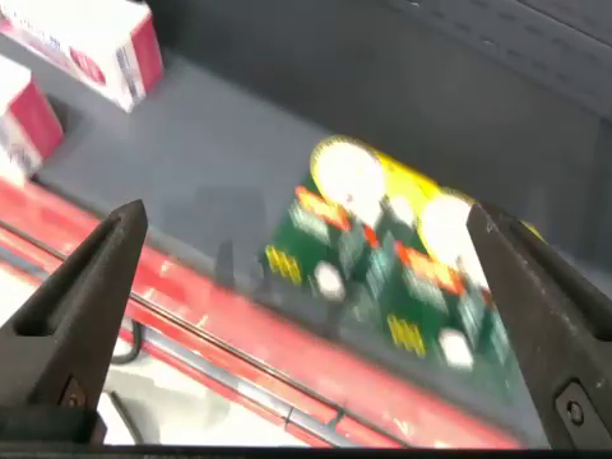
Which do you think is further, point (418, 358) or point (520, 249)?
point (418, 358)

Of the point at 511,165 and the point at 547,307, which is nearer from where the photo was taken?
the point at 547,307

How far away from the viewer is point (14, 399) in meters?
0.061

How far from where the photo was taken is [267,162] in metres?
0.303

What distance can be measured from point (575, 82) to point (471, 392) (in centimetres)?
29.6

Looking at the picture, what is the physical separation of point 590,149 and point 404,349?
260 mm

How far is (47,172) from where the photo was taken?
265 millimetres

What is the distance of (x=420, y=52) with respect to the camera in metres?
0.382

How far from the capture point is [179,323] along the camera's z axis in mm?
261

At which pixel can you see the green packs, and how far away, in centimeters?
[402, 267], 29.3 centimeters

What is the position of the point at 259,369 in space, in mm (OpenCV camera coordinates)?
(-30, 87, 261)

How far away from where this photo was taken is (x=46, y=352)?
0.229 feet

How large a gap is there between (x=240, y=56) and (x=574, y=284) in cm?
30.3

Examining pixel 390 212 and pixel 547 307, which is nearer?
pixel 547 307

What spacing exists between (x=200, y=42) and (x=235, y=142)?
94 mm

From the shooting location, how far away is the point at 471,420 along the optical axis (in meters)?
0.269

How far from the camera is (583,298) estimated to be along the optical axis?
9.0 centimetres

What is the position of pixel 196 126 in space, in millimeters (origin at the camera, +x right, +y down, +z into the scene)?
(-80, -74, 301)
